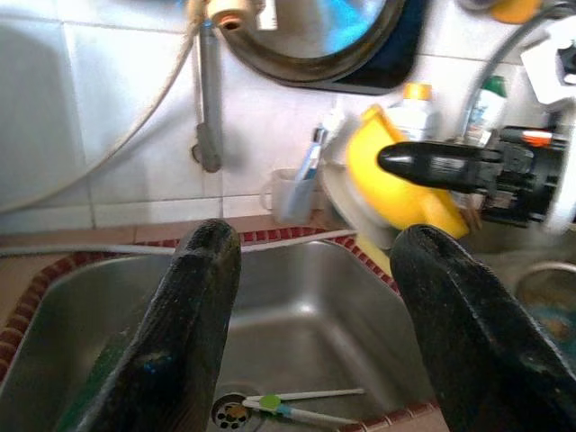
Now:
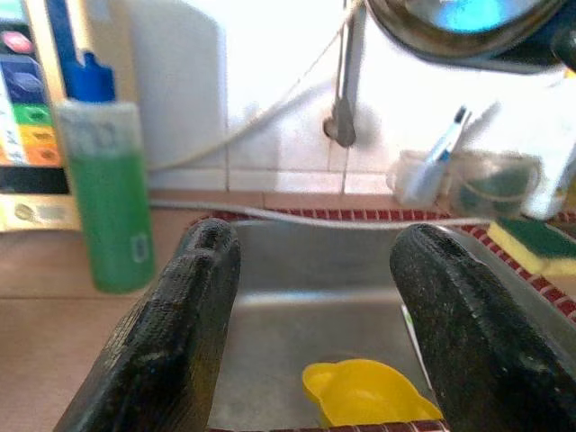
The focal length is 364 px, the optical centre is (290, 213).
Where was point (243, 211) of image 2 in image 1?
[110, 249]
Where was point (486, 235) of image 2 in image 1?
[354, 244]
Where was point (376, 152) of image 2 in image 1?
[249, 174]
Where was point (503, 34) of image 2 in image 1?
[343, 60]
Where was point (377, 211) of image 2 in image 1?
[255, 233]
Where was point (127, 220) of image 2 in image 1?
out of view
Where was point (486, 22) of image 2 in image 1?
[326, 50]
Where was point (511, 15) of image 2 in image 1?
[347, 43]
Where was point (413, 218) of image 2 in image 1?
[290, 236]
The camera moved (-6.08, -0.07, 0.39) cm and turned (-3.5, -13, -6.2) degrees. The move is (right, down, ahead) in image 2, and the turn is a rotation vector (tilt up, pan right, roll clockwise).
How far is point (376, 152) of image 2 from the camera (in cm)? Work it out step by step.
Same point in image 1: (249, 174)
Lens distortion: small
Without the rotation = (249, 174) rotated by (3.5, 13, 6.2) degrees = (338, 151)
Shift in x = 338 - 376 = -38 px
Pixels from centre = 338 - 290 = 48 px
Depth = (focal length * move right - pixels from centre * move ahead) / shift = (364 * (-6.08) - 48 * 0.39) / (-38) = (-2213.12 - 18.72) / (-38) = -2231.84 / (-38) = 58.7 cm
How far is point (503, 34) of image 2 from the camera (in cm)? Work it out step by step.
Same point in image 1: (343, 60)
Lens distortion: small
Without the rotation = (343, 60) rotated by (3.5, 13, 6.2) degrees = (454, 33)
Shift in x = 454 - 503 = -49 px
Pixels from centre = 454 - 290 = 164 px
Depth = (focal length * move right - pixels from centre * move ahead) / shift = (364 * (-6.08) - 164 * 0.39) / (-49) = (-2213.12 - 63.96) / (-49) = -2277.08 / (-49) = 46.5 cm
